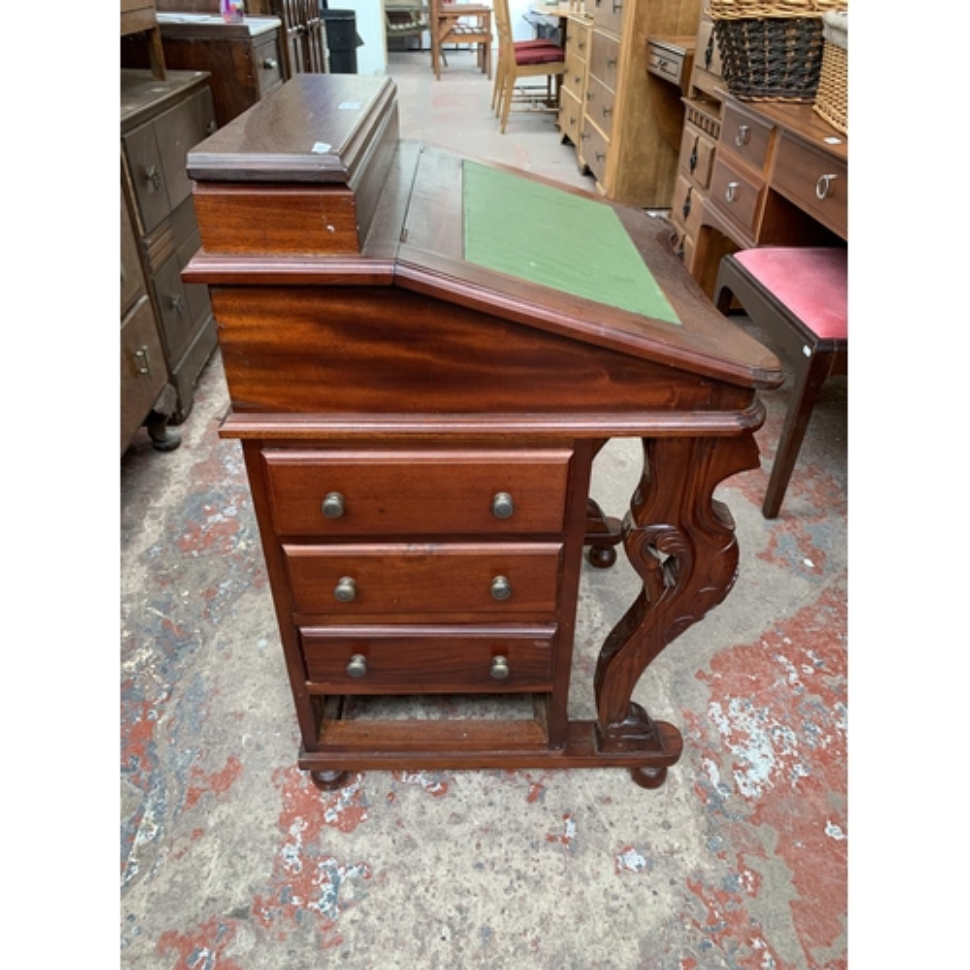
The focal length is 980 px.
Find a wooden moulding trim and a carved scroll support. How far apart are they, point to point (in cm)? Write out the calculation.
Wooden moulding trim: pixel (495, 425), depth ≈ 107.1 cm
Carved scroll support: pixel (672, 581), depth ≈ 124.8 cm
Gap across the image ≈ 29.3 cm
Depth gap = 124.8 - 107.1 = 17.7 cm
Total distance = √(gap across the image² + depth gap²) = √(29.3² + 17.7²) = 34.2 cm
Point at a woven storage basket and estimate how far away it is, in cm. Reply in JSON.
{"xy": [835, 72], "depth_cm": 190.3}
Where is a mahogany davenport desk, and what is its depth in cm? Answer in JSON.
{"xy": [460, 429], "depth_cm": 106.9}
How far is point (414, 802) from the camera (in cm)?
141.2
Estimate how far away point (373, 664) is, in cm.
129.9
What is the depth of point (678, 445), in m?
1.120
